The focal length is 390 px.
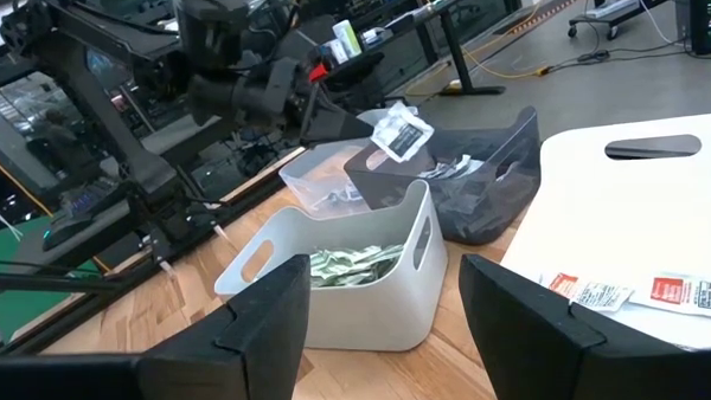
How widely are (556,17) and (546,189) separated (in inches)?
196.86

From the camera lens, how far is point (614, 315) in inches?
9.69

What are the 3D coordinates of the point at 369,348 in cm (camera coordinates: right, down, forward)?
(1.2, 12.7, 32.4)

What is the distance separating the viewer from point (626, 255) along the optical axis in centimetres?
28.0

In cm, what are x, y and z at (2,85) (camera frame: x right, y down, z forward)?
(-263.5, -85.3, 282.1)

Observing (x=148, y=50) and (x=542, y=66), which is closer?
(x=148, y=50)

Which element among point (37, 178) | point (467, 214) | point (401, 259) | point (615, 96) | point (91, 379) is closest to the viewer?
point (91, 379)

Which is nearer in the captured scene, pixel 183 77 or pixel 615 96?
pixel 183 77

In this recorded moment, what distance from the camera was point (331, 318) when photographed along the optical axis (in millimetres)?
313

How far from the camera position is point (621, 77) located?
2.495 metres

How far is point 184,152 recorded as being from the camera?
105.5 centimetres

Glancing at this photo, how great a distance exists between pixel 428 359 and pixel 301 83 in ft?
0.900

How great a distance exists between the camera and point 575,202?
31.4 centimetres

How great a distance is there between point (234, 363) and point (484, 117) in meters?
3.123

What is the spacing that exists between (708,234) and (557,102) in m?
2.689

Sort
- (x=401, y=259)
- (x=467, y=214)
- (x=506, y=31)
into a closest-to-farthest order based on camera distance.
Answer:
1. (x=401, y=259)
2. (x=467, y=214)
3. (x=506, y=31)

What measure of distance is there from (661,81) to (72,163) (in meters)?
4.224

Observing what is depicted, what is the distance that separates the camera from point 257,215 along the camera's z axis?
0.703 m

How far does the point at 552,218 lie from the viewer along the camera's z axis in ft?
1.036

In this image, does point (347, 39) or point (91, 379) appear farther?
point (347, 39)

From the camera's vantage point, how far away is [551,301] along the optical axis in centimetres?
7.4

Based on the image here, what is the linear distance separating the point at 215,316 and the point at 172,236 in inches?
27.34

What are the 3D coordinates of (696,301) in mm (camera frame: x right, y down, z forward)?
(209, 62, 232)
